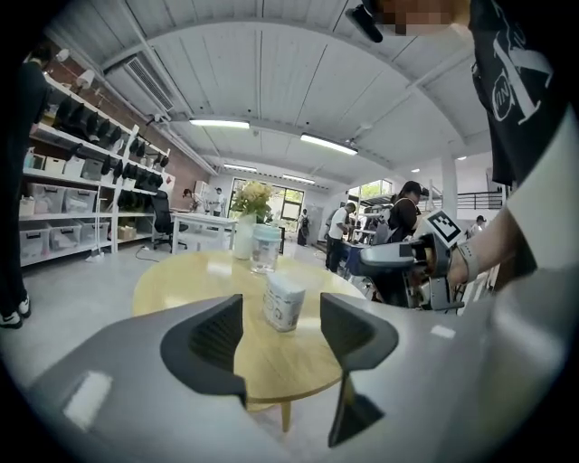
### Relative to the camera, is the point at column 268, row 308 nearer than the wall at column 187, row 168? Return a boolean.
True

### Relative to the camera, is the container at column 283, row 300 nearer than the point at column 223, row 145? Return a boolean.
True

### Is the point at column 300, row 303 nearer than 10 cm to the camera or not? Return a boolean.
False

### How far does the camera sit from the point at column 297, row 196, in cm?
514.7 cm

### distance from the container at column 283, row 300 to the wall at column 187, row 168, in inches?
210.6 in

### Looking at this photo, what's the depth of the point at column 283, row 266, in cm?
51.7 cm

